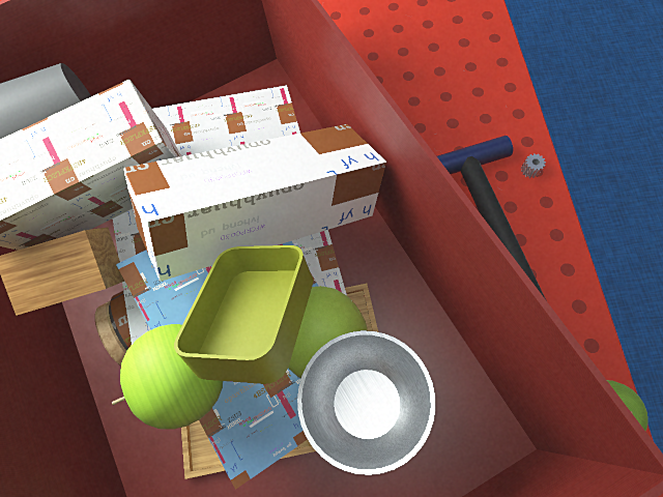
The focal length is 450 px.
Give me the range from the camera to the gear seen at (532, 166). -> Estimated at 54.7cm.
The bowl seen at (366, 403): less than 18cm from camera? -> Nope.
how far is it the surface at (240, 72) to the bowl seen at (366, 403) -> 49.9cm
